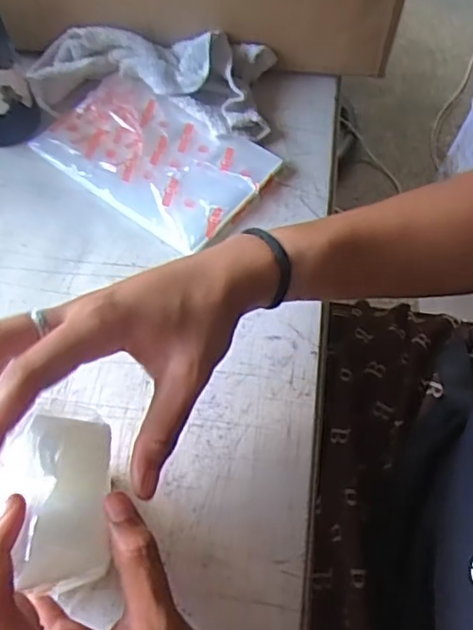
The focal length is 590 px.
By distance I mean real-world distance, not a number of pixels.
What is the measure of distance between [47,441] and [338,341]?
0.307m

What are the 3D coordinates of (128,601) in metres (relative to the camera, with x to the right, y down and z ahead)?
(-0.046, 0.122, 0.259)

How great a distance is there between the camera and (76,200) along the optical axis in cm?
48.2

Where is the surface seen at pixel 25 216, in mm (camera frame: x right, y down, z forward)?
(-168, -79, 473)

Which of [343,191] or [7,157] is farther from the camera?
[343,191]

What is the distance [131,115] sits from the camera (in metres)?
0.497

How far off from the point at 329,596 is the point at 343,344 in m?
0.200

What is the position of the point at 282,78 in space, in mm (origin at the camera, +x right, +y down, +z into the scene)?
(42, -217, 536)

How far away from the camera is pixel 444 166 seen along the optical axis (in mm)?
1448

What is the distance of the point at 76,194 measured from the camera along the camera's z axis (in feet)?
1.586

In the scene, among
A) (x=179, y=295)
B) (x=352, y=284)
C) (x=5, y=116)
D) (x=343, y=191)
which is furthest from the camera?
(x=343, y=191)

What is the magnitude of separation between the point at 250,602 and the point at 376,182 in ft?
4.273

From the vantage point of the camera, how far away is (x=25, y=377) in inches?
9.98

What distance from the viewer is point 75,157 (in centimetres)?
48.5

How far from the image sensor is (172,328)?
285mm

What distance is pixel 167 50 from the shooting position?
510 mm

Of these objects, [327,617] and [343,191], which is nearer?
[327,617]

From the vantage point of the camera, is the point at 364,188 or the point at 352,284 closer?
the point at 352,284

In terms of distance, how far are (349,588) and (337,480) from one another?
3.71 inches

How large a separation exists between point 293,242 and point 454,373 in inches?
7.74

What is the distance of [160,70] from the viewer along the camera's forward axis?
0.500 meters

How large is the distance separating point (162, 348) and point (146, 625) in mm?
118

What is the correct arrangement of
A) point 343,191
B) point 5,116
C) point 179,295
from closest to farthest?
point 179,295
point 5,116
point 343,191
